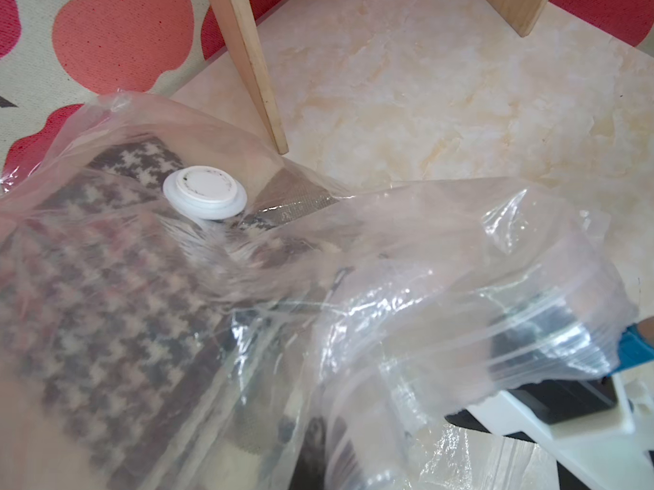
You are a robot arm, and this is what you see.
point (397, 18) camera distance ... 0.49 metres.
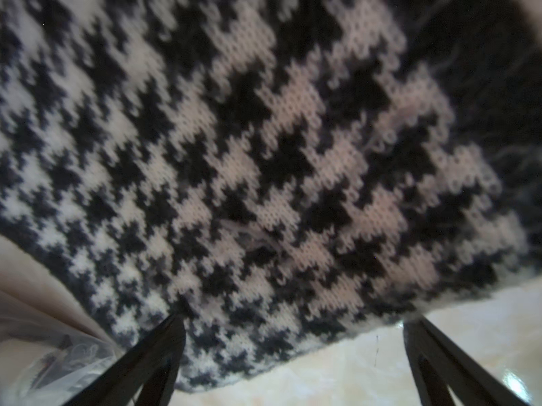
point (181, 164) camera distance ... 0.09 metres.
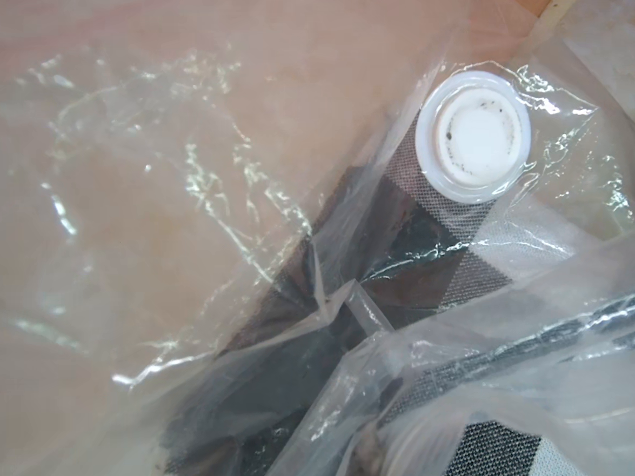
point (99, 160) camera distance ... 0.25 metres.
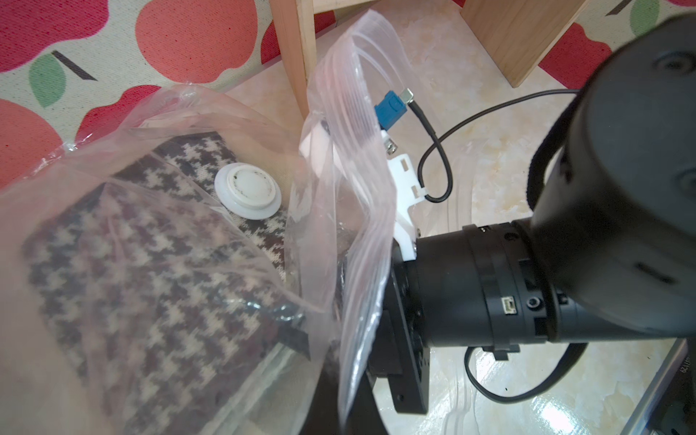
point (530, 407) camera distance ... 0.29 metres.
